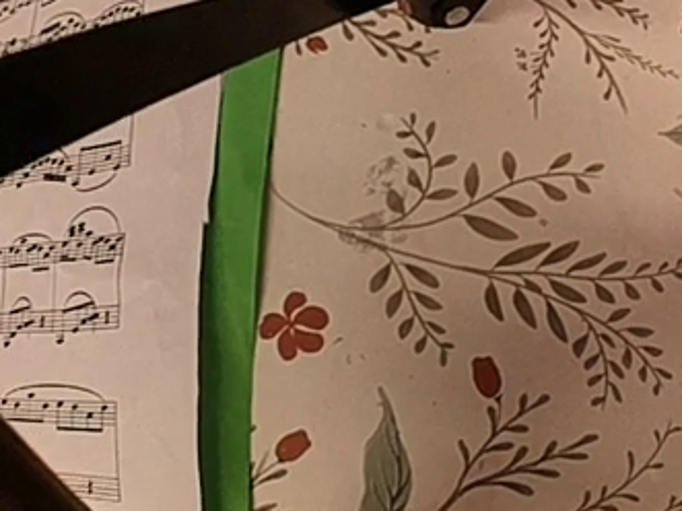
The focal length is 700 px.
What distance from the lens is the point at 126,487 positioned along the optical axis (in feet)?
0.57

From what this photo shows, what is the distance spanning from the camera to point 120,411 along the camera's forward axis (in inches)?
7.00

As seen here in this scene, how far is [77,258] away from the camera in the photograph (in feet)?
0.63

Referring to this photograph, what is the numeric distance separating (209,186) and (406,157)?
0.05 meters

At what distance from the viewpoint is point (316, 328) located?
17.0 centimetres

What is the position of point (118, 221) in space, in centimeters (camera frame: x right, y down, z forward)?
(-6.2, -0.9, 19.1)

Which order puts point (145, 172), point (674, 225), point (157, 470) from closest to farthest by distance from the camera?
point (674, 225) → point (157, 470) → point (145, 172)

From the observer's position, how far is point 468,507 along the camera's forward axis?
151mm

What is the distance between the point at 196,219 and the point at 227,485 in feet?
0.23

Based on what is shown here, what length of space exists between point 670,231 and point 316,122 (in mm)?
94

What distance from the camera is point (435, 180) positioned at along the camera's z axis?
169mm

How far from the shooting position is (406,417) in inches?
6.26

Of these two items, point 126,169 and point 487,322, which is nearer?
point 487,322

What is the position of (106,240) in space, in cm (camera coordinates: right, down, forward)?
(-6.6, -0.4, 19.1)

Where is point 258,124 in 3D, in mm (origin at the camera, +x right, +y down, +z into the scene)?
(-22, -35, 185)

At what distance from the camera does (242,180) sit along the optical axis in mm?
183

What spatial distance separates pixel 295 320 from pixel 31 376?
8.3 cm

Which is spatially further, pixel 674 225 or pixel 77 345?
pixel 77 345

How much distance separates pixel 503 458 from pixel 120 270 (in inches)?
4.35

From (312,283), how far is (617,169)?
79mm

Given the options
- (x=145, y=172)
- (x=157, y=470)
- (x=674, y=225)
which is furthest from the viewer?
(x=145, y=172)

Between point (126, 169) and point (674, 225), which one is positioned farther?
point (126, 169)

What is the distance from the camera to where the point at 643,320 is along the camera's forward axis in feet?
0.49
